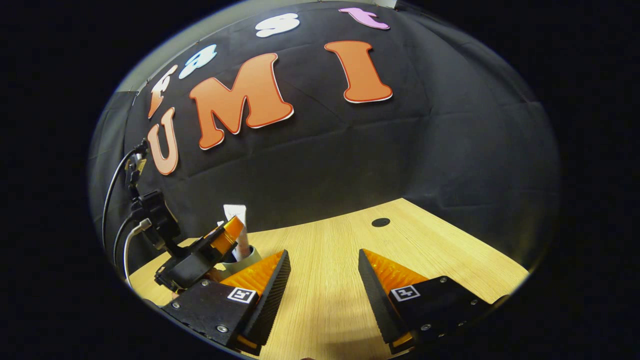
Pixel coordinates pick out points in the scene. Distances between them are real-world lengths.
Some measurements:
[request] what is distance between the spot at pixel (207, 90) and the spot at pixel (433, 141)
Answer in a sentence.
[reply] That's roughly 794 mm.
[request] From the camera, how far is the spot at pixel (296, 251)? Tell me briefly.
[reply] 376 mm from the camera.
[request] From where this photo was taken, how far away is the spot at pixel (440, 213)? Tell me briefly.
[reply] About 424 mm from the camera.
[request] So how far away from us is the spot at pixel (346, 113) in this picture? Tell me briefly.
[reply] About 412 mm.
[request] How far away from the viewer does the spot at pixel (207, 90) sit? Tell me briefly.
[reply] Roughly 358 mm.
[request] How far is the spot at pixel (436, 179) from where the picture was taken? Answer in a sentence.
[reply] That's 422 mm.
